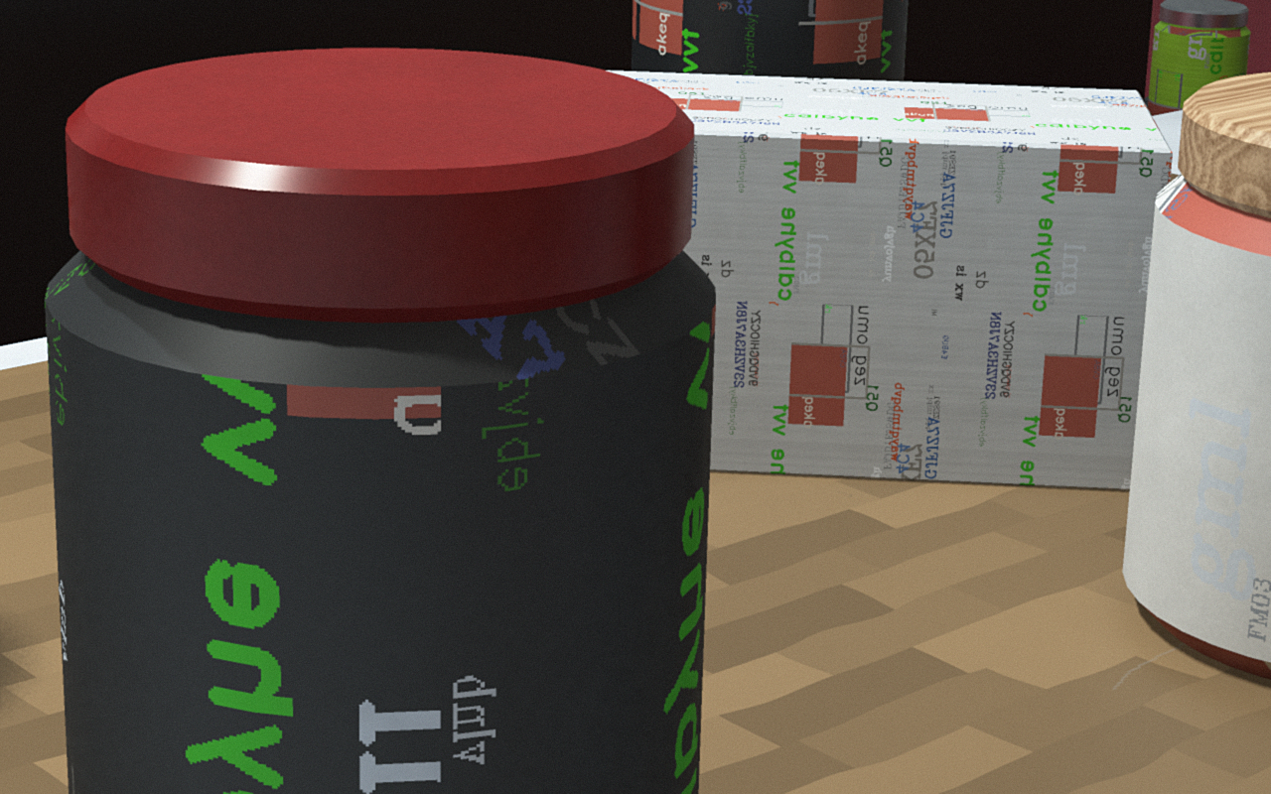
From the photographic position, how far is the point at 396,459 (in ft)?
0.818

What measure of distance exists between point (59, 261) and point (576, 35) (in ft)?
0.891

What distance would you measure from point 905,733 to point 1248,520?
74mm

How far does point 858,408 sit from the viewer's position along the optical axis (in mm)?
570

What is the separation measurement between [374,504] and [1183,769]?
0.758ft

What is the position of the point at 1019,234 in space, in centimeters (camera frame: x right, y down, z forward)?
(8.2, -3.5, 55.6)

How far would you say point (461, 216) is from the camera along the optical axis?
24.6 centimetres

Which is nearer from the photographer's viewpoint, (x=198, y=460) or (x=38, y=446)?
(x=198, y=460)

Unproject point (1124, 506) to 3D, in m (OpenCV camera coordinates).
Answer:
(0.106, 0.024, 0.563)

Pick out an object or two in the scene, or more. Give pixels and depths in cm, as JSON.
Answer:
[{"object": "box", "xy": [923, 276], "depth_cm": 56.0}]

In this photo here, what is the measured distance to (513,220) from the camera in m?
0.248

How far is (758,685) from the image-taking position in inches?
18.52

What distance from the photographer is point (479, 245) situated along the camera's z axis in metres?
0.248

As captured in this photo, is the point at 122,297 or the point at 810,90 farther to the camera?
the point at 810,90

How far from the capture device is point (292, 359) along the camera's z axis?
0.815 ft

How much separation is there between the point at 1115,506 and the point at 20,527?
0.760ft

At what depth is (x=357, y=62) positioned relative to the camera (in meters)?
0.295

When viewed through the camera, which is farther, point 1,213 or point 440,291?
point 1,213
